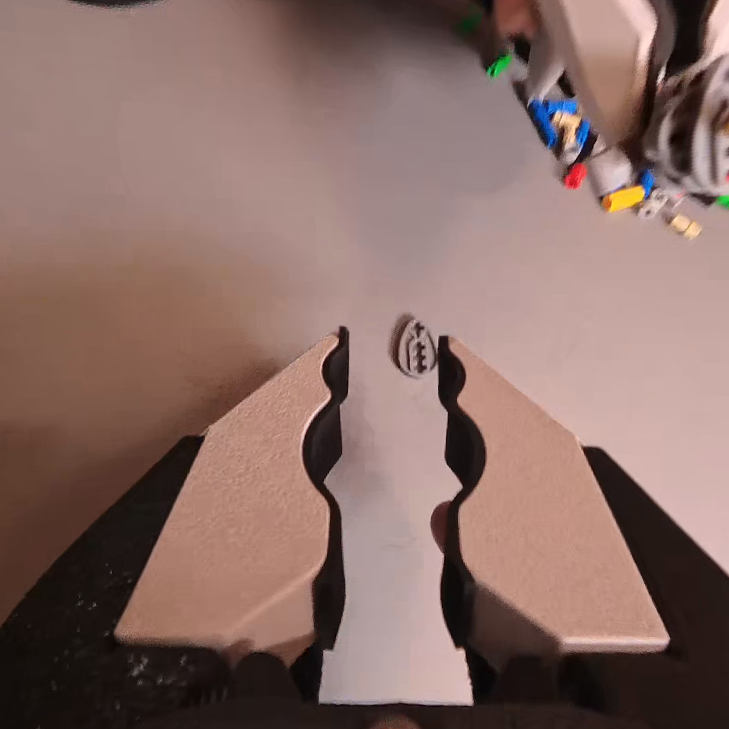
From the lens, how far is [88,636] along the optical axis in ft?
0.210

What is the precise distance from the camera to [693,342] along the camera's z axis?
20.6cm

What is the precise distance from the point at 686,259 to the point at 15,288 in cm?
27.0

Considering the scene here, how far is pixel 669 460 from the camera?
0.189 meters

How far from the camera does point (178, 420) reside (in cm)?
18.6

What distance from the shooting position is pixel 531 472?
0.278 feet

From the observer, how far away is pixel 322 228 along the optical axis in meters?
0.216

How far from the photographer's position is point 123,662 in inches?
2.40

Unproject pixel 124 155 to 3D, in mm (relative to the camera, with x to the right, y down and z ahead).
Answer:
(-96, -84, 222)

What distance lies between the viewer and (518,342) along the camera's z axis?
20.3 centimetres

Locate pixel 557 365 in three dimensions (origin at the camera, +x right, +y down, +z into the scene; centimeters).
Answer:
(7.8, 0.1, 20.0)

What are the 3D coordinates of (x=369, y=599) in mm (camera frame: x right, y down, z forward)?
(3, 79, 168)

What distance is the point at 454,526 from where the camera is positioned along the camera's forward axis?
0.252 ft
